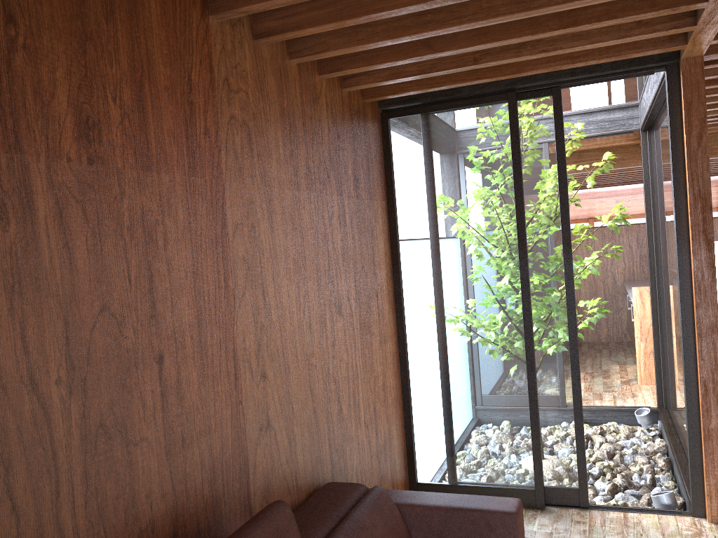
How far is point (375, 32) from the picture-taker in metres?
2.41

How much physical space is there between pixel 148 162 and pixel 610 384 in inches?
213

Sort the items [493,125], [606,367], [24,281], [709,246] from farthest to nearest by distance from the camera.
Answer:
[606,367]
[493,125]
[709,246]
[24,281]

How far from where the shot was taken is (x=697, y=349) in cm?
308

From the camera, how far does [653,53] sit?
287 centimetres

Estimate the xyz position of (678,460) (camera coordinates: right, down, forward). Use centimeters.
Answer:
(194, 118, 390)

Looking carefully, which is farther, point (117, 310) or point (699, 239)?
point (699, 239)

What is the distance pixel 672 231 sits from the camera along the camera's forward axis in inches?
153

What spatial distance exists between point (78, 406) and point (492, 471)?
2.61m

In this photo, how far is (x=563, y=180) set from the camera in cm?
330

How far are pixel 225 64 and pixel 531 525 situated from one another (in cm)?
266

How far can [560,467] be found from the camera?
3414 millimetres

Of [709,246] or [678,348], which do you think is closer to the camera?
[709,246]

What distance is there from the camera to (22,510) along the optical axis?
4.17 feet

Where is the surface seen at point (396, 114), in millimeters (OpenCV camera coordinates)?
(156, -904, 3553)

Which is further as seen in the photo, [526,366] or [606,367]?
[606,367]

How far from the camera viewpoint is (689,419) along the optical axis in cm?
315

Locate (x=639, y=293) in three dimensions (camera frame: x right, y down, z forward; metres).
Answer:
(2.55, 0.20, 5.86)

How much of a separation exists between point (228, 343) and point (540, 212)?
202cm

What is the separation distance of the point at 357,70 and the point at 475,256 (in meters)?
1.25

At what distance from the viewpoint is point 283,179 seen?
2.42m

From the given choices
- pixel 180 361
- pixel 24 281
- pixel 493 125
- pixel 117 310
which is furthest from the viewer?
pixel 493 125

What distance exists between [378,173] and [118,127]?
6.67 ft
